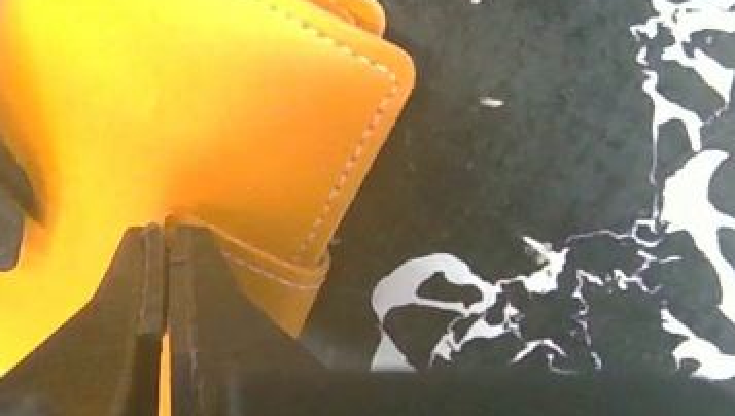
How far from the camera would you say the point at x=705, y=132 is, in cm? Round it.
about 15 cm

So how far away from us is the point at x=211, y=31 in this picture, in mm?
about 143 mm

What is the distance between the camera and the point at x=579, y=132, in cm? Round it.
about 15 cm

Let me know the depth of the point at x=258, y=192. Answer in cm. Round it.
about 15 cm

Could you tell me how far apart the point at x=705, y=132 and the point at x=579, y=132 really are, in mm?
about 17 mm

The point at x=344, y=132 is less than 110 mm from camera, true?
no

